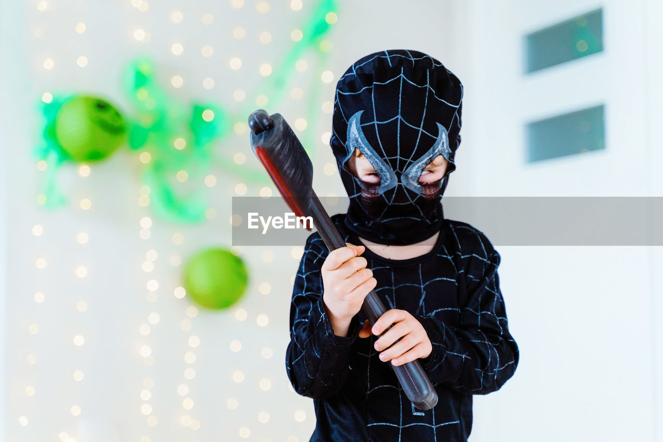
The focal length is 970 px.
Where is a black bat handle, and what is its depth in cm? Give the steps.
Location: (376, 311)
Edges: (312, 193), (430, 408)
Span in the image = sqrt((430 - 312)^2 + (408 - 193)^2) = 245 px
Physical span: about 26.3 cm
Depth = focal length * physical span / span in the image = 970 * 26.3 / 245 = 104.1 cm
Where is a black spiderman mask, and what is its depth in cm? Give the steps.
Location: (395, 142)
Edges: (392, 243), (400, 49)
Span in the image = sqrt((400 - 392)^2 + (243 - 49)^2) = 194 px
Physical span: about 23.9 cm
Depth = focal length * physical span / span in the image = 970 * 23.9 / 194 = 119.5 cm
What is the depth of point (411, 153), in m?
1.171
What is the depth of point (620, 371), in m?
1.653
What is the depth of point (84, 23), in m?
1.736
